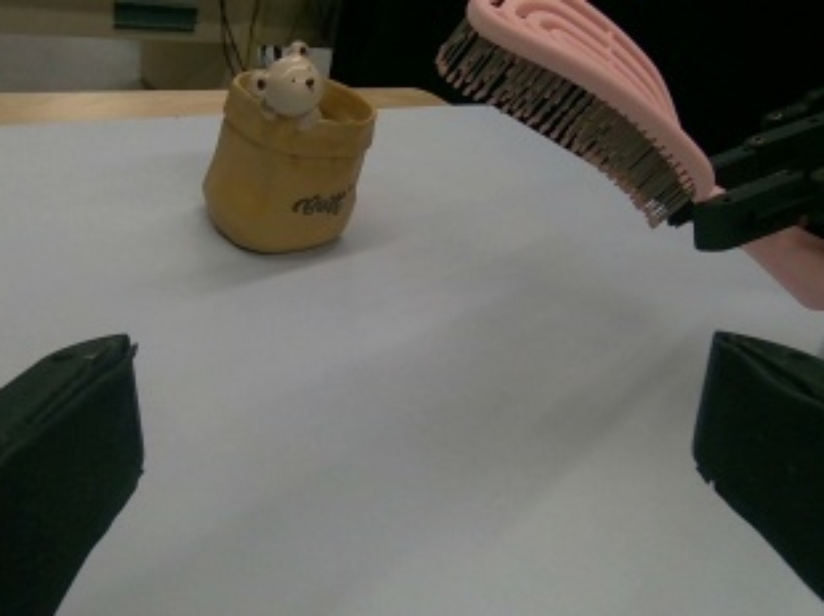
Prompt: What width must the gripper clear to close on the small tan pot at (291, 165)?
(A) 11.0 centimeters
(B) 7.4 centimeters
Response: (B)

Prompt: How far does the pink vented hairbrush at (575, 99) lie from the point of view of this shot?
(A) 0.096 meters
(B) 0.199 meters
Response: (B)

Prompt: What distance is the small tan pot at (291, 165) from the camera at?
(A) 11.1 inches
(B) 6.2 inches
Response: (A)

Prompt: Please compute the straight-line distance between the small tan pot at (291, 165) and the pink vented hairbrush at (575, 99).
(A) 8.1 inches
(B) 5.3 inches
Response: (B)

